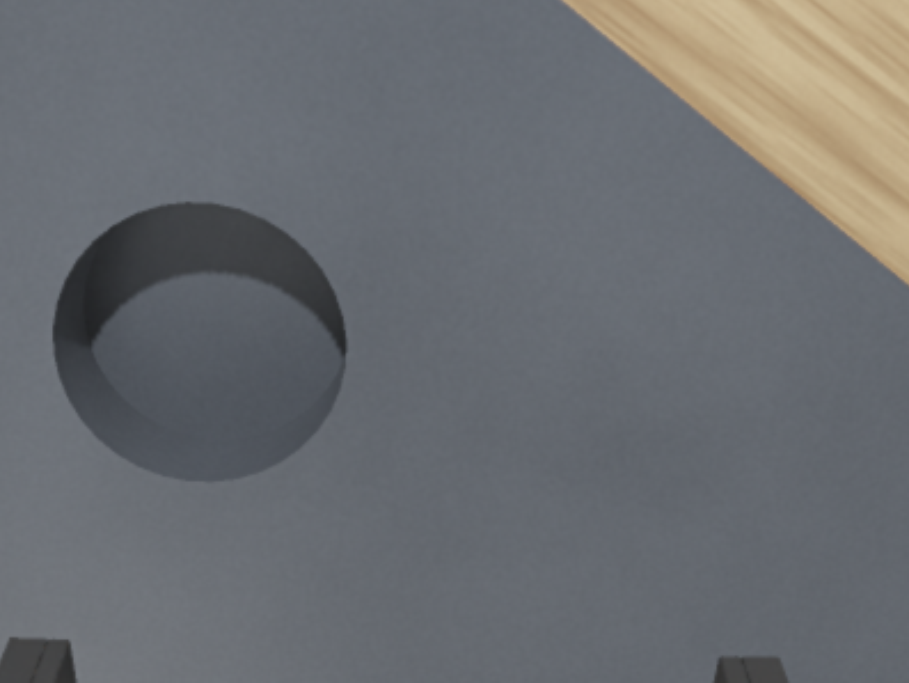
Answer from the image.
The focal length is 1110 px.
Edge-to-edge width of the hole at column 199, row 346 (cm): 4
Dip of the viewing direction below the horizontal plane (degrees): 72
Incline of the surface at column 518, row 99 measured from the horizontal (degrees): 0
